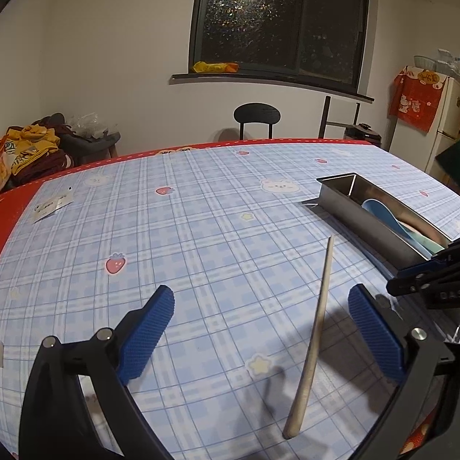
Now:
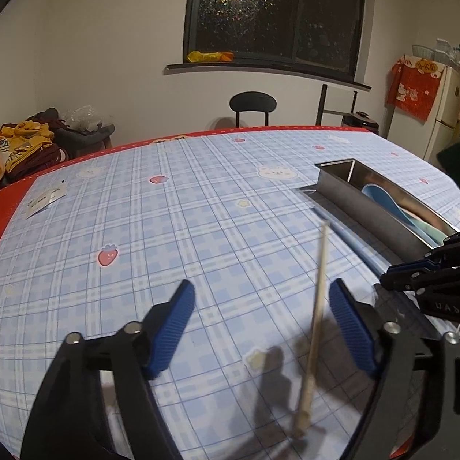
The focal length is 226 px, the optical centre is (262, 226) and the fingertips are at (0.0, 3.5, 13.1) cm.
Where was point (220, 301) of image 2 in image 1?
[224, 310]
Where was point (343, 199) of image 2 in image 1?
[343, 213]
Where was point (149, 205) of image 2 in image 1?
[156, 216]
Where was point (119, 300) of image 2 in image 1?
[126, 307]
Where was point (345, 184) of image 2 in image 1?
[345, 198]
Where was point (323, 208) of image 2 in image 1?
[324, 222]
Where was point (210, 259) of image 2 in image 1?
[214, 270]
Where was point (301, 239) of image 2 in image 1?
[302, 252]
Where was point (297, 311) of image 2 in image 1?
[297, 321]
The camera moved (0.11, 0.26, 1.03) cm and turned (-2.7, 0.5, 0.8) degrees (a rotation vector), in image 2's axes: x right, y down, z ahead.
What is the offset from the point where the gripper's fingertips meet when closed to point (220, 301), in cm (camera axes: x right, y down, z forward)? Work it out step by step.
Same point in image 1: (224, 310)
Lens distortion: small
With the camera's turn undone = (224, 310) rotated by (2.7, -0.5, -0.8) degrees = (224, 299)
Parallax in x = 224 - 220 = 4 px, too small to triangulate
Depth by eye ≈ 17.3 cm
Right of the camera ≈ -3.4 cm
Down from the camera ≈ 6.0 cm
From the fingertips = (right, down, depth) - fingertips = (-3.4, 6.0, 17.3) - (0.0, 3.5, 13.1) = (-3.4, 2.5, 4.2) cm
Between the fingers? no
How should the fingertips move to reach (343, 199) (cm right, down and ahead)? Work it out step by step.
Same point in image 1: (343, 213)
Lens distortion: small
With the camera's turn undone = (343, 213) rotated by (2.7, -0.5, -0.8) degrees = (341, 201)
Parallax in x = 341 - 343 = -2 px, too small to triangulate
Depth by eye ≈ 28.3 cm
Right of the camera ≈ 10.6 cm
Down from the camera ≈ -3.6 cm
From the fingertips = (right, down, depth) - fingertips = (10.6, -3.6, 28.3) - (0.0, 3.5, 13.1) = (10.6, -7.1, 15.2) cm
Between the fingers? no
